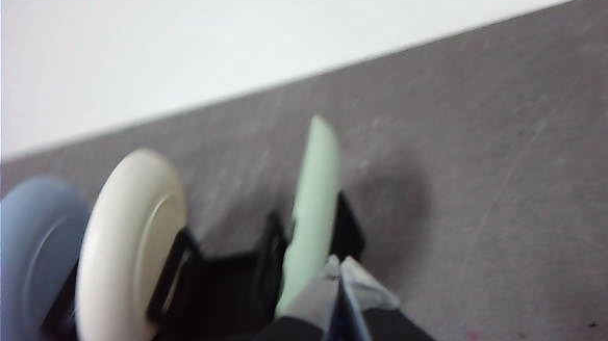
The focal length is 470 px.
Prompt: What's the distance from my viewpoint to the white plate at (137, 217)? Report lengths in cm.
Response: 37.5

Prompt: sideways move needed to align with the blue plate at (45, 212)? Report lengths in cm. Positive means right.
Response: -28.3

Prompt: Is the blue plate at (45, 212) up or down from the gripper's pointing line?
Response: down

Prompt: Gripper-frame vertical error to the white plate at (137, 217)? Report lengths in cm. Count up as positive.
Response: -9.0

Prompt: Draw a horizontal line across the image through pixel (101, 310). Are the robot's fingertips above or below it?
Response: above

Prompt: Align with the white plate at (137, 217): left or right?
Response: left

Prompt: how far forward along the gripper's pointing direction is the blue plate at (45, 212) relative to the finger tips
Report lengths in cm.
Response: 29.7

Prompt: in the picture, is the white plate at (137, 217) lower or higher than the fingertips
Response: higher

